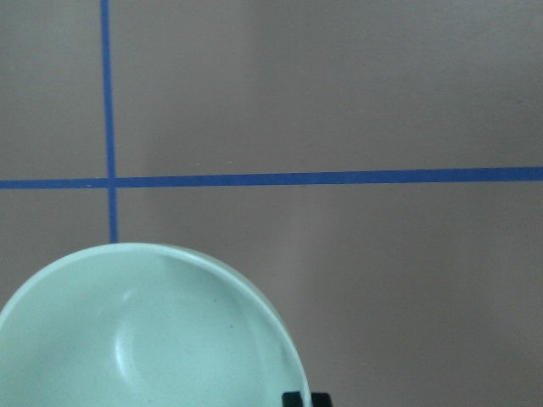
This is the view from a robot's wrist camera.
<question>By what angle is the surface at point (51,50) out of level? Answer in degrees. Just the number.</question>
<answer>0</answer>
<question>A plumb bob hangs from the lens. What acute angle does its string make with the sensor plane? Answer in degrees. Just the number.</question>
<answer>73</answer>
